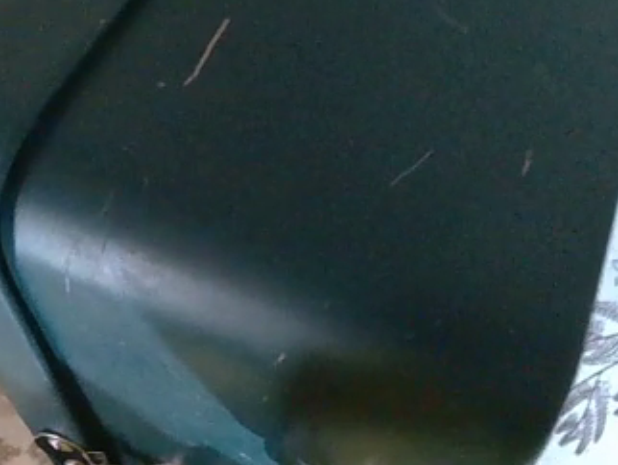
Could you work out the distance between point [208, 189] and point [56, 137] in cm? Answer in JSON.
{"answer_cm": 1.8}
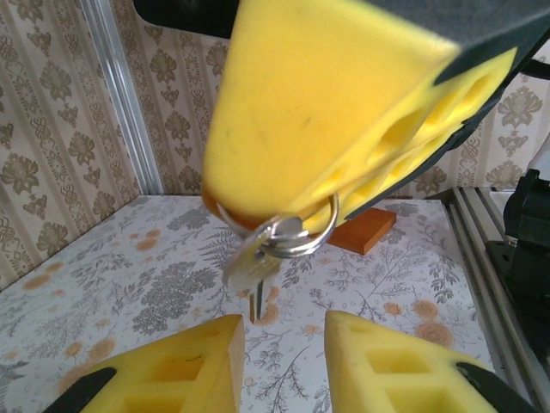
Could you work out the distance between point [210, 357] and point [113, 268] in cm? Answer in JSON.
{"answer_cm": 57.2}
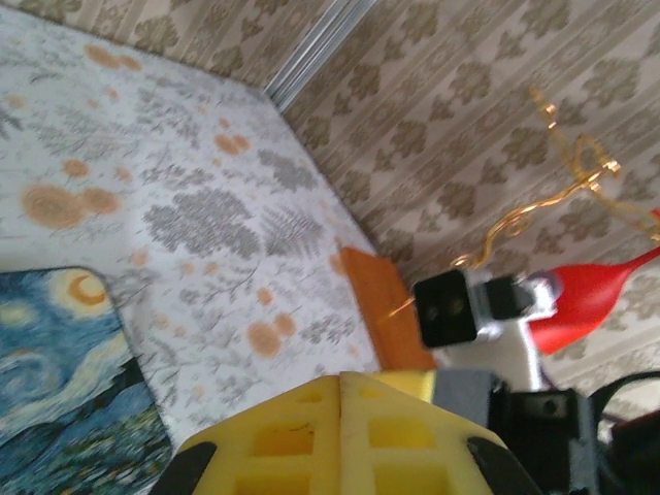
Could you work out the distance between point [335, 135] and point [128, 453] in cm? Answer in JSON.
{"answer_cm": 68.6}
